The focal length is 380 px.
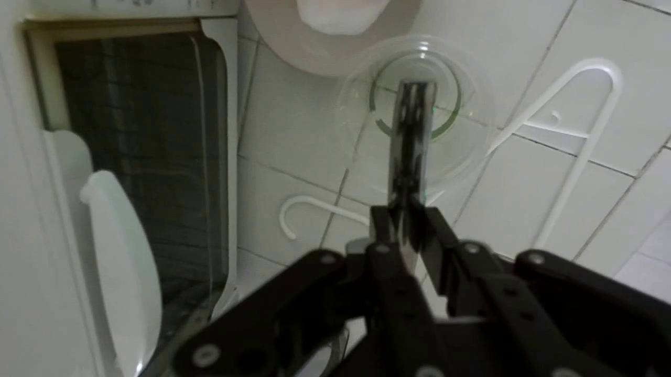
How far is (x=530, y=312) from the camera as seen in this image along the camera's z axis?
0.09 metres

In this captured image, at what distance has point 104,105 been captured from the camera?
1.092 feet

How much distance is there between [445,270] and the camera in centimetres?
13.5

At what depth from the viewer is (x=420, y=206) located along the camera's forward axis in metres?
0.17

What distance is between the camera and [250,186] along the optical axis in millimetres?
408

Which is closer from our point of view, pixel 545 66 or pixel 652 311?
pixel 652 311

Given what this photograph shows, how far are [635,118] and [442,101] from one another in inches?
5.68

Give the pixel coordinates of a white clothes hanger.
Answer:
[577,166]

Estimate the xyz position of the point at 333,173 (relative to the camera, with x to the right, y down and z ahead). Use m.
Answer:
(-0.003, -0.015, 0.378)

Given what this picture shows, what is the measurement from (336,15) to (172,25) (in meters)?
0.12

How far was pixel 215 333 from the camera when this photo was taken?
0.09m

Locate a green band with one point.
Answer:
(449,123)

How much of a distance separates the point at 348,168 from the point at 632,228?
25.3 cm

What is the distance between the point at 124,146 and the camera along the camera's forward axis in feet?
1.16

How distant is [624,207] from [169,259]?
430mm

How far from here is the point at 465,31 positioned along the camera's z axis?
29.7cm

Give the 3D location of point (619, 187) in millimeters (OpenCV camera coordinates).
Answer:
(236, -1, 321)

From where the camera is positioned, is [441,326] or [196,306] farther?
[196,306]

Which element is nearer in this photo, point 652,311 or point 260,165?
point 652,311
